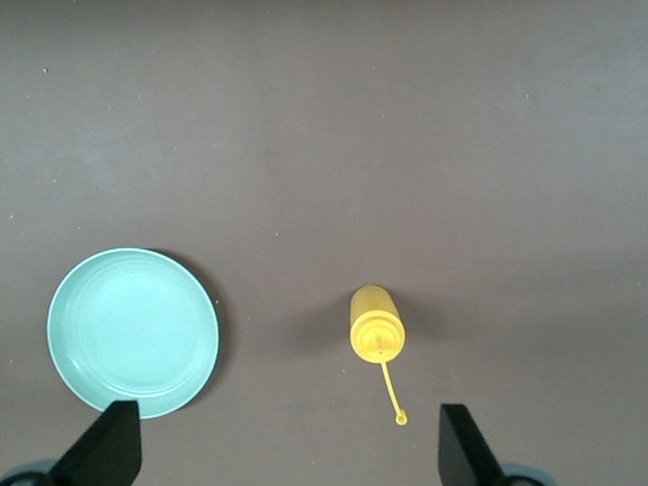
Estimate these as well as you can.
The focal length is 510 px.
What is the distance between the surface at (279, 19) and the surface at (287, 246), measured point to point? 25.4 cm.
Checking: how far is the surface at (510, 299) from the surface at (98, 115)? 51.5 cm.
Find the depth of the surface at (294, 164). 57.6 cm.
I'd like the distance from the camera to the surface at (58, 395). 62.2 cm.
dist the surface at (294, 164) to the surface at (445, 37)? 21.6 cm.
